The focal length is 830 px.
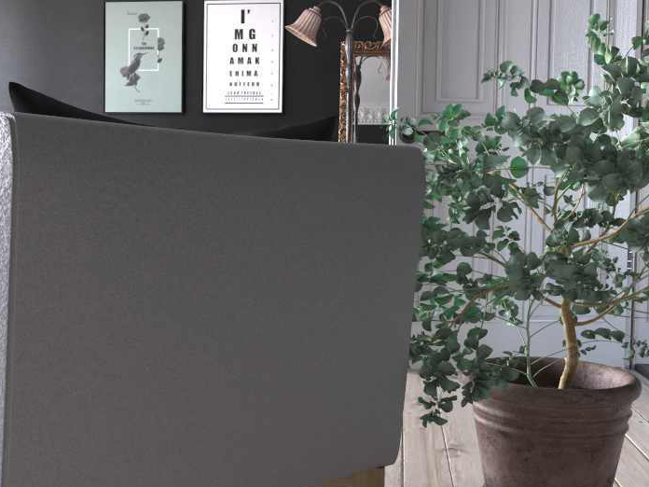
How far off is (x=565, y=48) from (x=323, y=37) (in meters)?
4.46

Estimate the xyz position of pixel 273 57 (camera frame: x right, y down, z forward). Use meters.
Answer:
(-0.48, -1.75, 7.74)

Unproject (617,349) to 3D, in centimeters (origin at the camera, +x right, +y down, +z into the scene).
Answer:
(127, 46, 364)

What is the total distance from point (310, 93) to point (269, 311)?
6.81 metres

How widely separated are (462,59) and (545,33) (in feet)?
1.24

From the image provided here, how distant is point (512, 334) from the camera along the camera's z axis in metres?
3.56

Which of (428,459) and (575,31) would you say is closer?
(428,459)

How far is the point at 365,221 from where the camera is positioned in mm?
1258

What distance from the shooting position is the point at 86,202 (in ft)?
3.08

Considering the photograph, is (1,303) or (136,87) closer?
(1,303)

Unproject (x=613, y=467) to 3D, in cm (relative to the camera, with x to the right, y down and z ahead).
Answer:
(60, 47, 175)

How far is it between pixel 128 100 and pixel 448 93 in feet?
16.7

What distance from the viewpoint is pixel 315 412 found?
1.24 m

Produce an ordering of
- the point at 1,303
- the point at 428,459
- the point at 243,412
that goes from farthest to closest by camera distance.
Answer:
the point at 428,459, the point at 243,412, the point at 1,303

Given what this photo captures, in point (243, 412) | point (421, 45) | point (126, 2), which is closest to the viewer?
point (243, 412)

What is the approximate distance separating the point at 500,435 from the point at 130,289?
3.38 ft

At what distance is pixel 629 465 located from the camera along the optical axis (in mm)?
2300

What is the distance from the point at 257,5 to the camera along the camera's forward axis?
7.74 metres

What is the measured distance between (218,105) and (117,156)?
700 centimetres

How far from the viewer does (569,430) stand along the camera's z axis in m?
1.68

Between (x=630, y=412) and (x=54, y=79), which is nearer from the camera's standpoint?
(x=630, y=412)

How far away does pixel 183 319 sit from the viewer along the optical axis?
1.04 meters

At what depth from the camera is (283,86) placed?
7.75 meters
